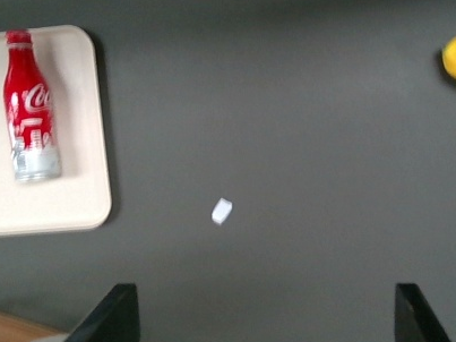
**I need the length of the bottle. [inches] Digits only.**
7.5

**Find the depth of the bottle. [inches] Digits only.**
21.5

